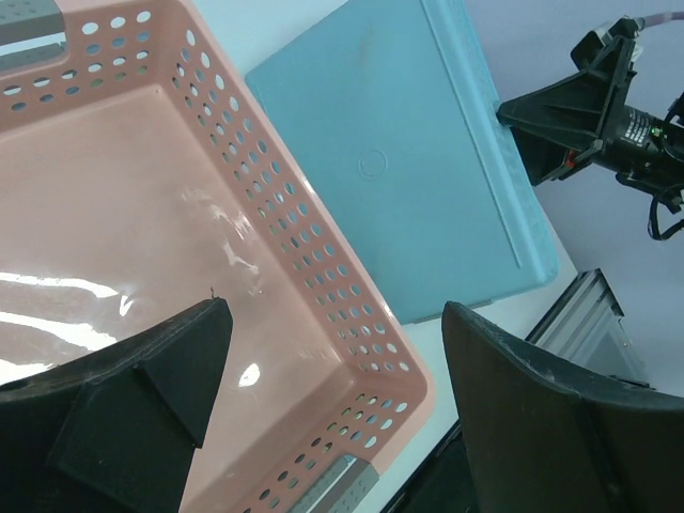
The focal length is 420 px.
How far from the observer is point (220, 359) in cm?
13.9

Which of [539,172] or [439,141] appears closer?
[439,141]

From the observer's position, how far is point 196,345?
0.384 feet

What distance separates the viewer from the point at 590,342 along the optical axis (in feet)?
2.238

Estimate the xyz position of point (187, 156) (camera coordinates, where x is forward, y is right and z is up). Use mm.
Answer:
(299, -116, 75)

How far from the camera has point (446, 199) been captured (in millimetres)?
316

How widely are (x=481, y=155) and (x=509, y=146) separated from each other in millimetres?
48

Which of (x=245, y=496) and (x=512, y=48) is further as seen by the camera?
(x=512, y=48)

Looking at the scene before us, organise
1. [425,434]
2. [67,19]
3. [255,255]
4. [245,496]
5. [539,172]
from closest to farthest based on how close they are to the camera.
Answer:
[67,19], [245,496], [255,255], [539,172], [425,434]

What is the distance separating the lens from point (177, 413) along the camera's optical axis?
10.5 cm

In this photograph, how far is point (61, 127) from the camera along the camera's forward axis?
10.33 inches

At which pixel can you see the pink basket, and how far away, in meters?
[128, 192], 0.277 meters

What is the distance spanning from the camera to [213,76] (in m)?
0.249

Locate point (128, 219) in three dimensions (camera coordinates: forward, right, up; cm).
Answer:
(27.4, -14.6, 2.7)

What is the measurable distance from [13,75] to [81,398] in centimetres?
22.8

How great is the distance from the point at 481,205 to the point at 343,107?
13.1 cm

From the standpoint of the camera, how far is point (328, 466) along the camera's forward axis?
0.827 ft

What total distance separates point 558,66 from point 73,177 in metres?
0.639
